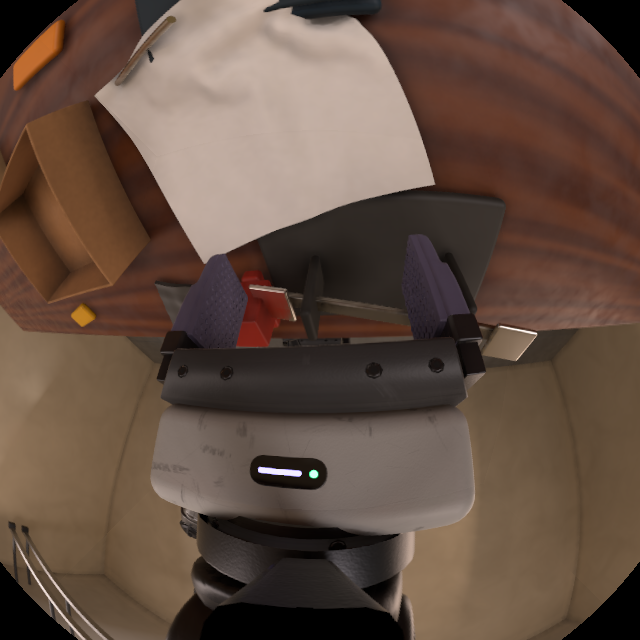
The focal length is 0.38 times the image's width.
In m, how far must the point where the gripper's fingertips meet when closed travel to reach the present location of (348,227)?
0.051

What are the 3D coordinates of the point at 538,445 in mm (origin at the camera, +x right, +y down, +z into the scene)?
(1972, 1132, 1327)

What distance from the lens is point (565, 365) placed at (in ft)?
4.997

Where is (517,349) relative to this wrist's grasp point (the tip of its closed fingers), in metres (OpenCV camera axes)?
(0.128, 0.047, -0.011)

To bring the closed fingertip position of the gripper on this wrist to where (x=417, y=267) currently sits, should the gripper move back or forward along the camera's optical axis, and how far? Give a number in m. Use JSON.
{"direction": "back", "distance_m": 0.031}

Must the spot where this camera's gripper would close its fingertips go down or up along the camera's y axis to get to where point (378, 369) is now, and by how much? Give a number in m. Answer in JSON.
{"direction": "down", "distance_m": 0.041}

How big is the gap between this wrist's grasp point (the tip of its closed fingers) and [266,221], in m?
0.062

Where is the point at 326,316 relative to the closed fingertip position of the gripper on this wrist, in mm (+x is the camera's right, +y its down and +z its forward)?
(8, 24, 125)

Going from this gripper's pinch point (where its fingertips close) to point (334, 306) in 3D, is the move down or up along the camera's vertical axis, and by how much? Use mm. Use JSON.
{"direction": "down", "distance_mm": 19}

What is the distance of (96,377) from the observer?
170.2 cm

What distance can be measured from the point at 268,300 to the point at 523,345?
17.5cm

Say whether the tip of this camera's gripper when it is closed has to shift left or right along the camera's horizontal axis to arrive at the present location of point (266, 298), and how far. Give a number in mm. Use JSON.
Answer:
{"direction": "left", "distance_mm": 36}

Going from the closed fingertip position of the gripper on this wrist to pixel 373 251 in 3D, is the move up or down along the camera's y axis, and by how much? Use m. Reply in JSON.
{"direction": "up", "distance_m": 0.023}

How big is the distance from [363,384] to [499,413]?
7.865 ft

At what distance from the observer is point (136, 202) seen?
154mm

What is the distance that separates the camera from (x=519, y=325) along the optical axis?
0.230 metres

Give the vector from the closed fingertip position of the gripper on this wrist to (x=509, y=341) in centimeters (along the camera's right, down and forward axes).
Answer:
(11.7, 4.1, -1.2)

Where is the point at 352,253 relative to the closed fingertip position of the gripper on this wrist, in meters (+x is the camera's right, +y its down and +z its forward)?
(0.026, -0.022, 0.047)

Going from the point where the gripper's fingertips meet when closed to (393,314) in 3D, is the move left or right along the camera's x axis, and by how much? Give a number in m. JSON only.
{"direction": "right", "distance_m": 0.047}
